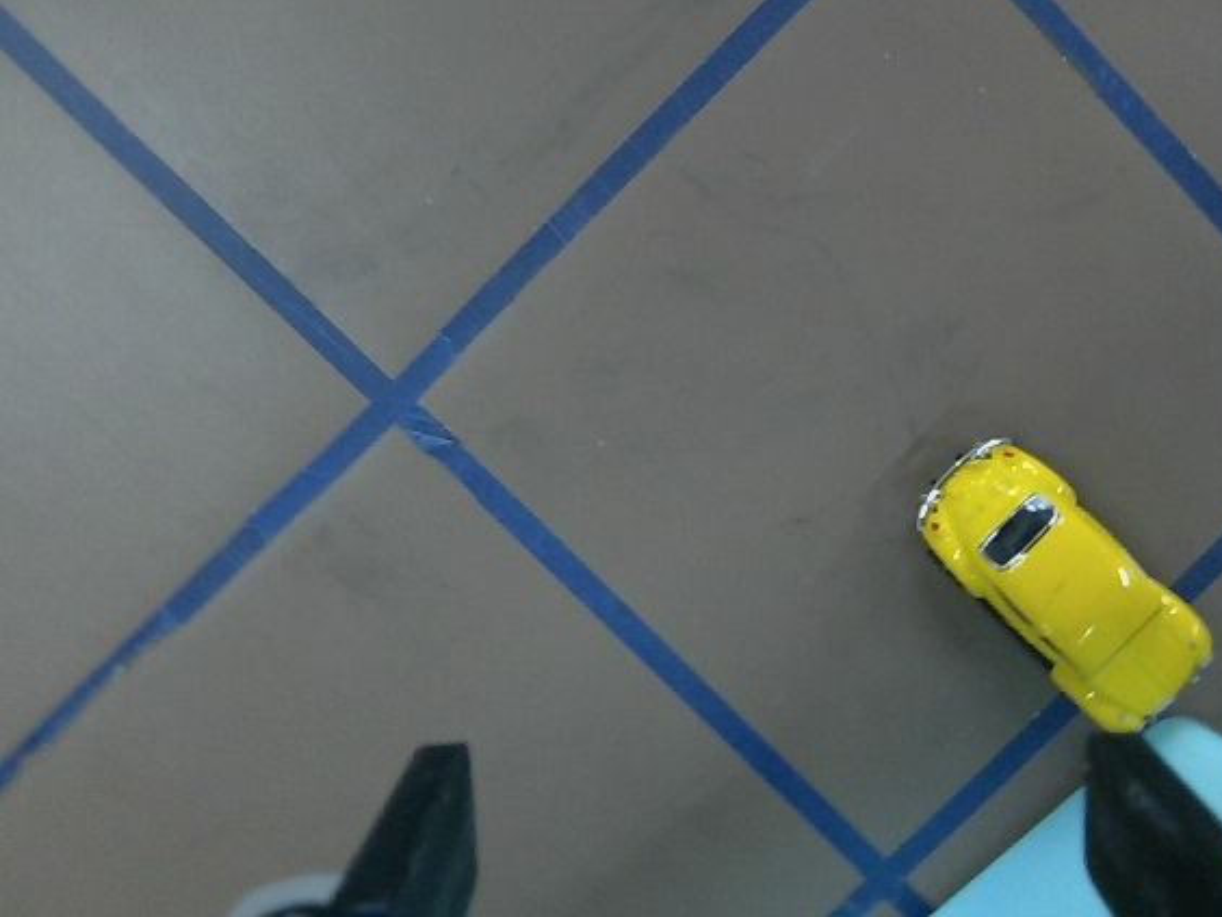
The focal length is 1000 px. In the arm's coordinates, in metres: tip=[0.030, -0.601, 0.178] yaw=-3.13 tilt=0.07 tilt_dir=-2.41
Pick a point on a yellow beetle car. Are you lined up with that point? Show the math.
Yellow beetle car: at (1123, 644)
Where the gripper would land: (707, 546)
Offset right in the picture ≈ 0.128 m
Offset up in the picture ≈ -0.027 m
Picture right, in the arm's axes = (cos(yaw), sin(yaw)) = (cos(-3.13), sin(-3.13)) = (-1.000, -0.012)
Picture up, in the arm's axes = (-sin(yaw), cos(yaw)) = (0.012, -1.000)
Move = offset right × picture right + offset up × picture up = 0.128 × (-1.000, -0.012) + (-0.027) × (0.012, -1.000) = (-0.128, 0.025) m
New position = tip + move = (0.030, -0.601) + (-0.128, 0.025) = (-0.098, -0.576) m
Length of the move = √((-0.128)² + 0.025²) = 0.130 m
Lined up (within 0.02 m)? 0.130 ≥ 0.02, so no
